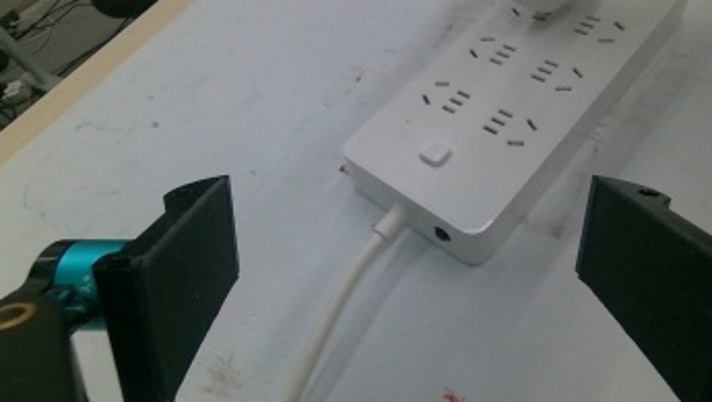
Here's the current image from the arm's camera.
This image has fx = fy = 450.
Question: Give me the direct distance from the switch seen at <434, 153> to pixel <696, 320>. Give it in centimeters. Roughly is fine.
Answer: 15

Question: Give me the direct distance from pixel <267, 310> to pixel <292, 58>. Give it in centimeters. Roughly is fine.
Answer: 19

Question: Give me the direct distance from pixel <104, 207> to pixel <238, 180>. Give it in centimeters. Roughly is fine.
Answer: 9

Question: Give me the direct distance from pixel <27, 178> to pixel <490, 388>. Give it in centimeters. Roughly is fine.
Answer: 34

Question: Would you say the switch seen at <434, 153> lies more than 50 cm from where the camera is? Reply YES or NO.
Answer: NO

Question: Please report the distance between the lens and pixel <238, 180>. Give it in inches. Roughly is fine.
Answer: 11

